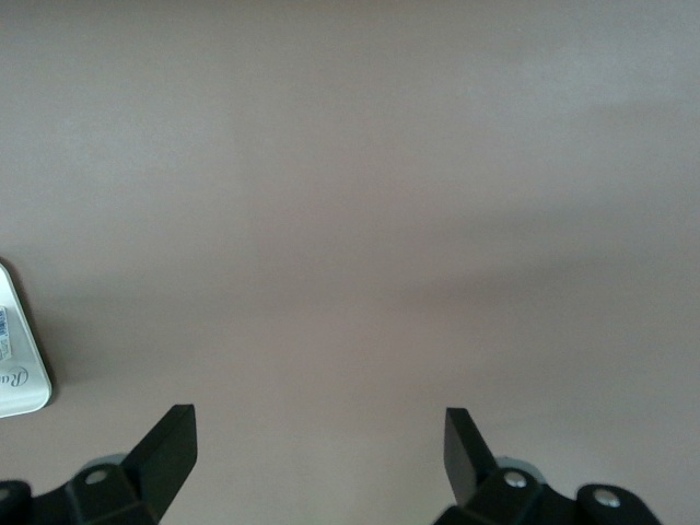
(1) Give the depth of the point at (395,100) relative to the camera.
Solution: approx. 510 mm
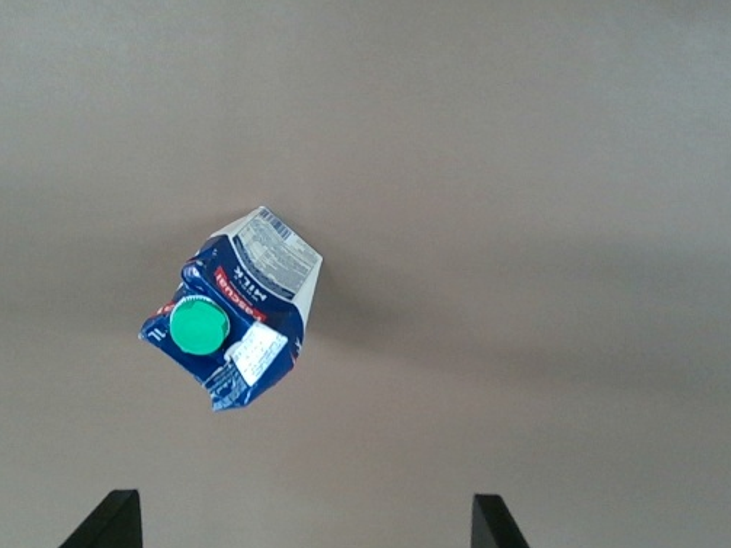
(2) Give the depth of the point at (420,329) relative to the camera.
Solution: approx. 513 mm
